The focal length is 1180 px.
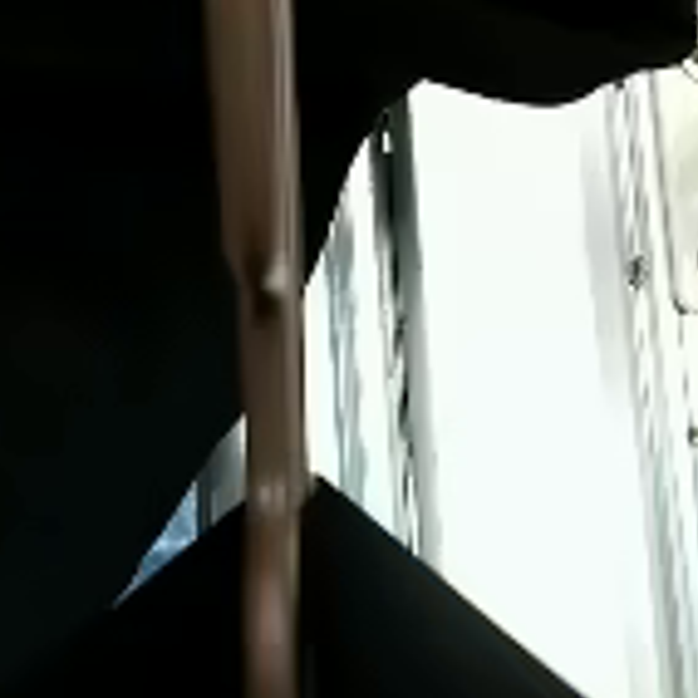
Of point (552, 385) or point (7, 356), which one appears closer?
point (7, 356)

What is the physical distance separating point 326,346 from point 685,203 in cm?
12.6

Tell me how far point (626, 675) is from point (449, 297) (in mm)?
130

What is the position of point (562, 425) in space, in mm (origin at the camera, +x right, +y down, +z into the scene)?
(67, 24, 379)

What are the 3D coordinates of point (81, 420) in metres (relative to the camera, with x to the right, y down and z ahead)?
(-0.063, 0.017, 0.275)

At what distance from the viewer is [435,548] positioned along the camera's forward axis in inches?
14.12

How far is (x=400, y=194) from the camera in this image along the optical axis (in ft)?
1.23

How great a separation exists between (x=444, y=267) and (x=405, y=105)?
5.3 cm

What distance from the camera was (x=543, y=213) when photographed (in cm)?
38.7

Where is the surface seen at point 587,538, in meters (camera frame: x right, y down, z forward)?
(0.074, 0.059, 0.376)

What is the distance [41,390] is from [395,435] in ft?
0.41

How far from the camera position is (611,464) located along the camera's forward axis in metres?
0.38

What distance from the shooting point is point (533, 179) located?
0.39 meters

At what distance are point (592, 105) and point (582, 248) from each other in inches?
1.94

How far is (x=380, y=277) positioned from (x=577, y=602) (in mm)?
118

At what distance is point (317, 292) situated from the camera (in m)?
0.36

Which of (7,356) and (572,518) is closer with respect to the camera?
(7,356)

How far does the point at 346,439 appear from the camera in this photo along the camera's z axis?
1.168ft

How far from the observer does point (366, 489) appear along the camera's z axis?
0.35m

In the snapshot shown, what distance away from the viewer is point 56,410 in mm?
272

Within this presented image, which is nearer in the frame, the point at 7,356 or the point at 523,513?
the point at 7,356
